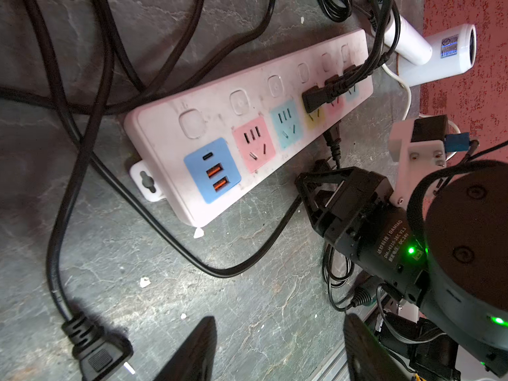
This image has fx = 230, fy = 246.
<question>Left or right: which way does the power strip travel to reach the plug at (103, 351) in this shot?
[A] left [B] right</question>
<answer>A</answer>
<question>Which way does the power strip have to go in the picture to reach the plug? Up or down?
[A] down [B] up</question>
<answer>A</answer>
